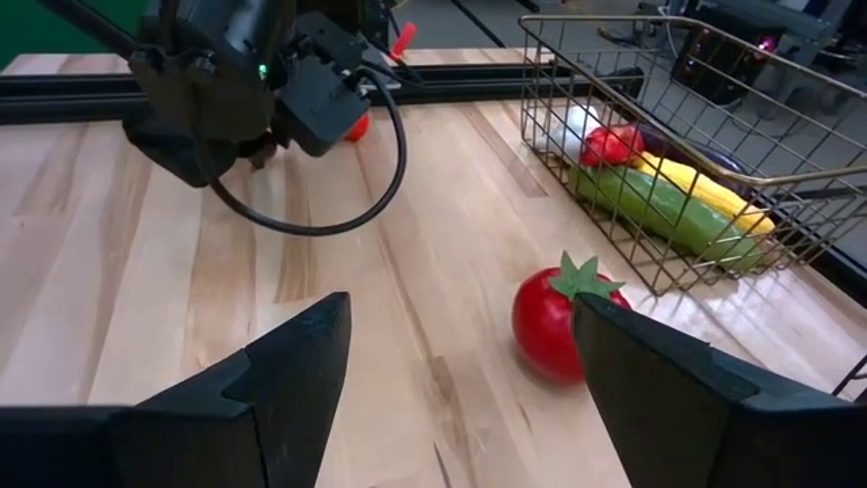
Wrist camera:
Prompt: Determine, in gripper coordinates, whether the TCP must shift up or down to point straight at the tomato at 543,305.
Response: down

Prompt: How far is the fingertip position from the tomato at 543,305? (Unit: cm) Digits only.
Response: 14.4

